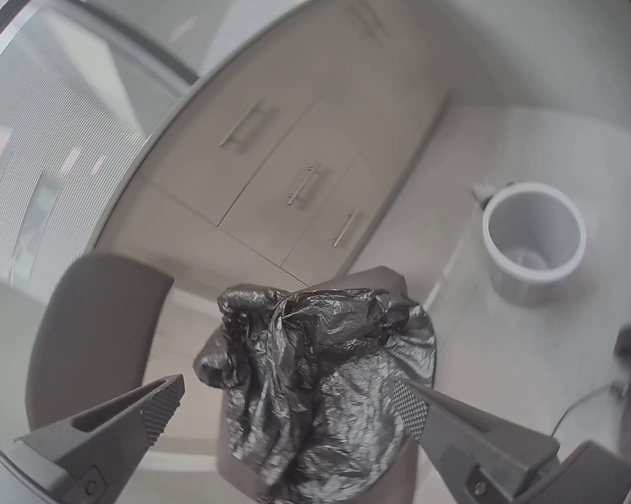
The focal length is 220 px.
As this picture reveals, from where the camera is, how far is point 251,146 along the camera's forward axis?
1.587ft

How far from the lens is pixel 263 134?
49.1 centimetres

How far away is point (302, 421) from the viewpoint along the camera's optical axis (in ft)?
0.691

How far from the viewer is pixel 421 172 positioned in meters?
0.945

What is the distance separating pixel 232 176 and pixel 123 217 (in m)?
0.261

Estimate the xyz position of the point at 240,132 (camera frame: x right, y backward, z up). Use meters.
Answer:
(-0.164, -0.457, 0.279)

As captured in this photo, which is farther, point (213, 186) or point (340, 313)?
point (213, 186)

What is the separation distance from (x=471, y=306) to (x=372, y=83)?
753 mm

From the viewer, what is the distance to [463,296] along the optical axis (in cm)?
60.2

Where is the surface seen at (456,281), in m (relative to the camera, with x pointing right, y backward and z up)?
(0.444, -0.636, -0.085)

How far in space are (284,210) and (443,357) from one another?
608 millimetres

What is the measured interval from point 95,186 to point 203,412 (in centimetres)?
92.3

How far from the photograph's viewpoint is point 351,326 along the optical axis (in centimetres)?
22.2

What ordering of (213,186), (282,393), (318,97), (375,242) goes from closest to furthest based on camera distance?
(282,393), (213,186), (318,97), (375,242)

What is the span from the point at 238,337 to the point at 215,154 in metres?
0.391

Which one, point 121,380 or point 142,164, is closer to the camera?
point 121,380

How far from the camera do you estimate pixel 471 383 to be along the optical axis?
466 mm

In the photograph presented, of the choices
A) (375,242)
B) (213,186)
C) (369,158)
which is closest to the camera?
(213,186)

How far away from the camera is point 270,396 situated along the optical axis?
0.742ft

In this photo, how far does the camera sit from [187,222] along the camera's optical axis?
44.5cm

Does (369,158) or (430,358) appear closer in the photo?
(430,358)

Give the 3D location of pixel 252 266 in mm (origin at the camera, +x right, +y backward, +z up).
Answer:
(-170, -584, -38)

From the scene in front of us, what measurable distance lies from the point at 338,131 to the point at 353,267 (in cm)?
52.0
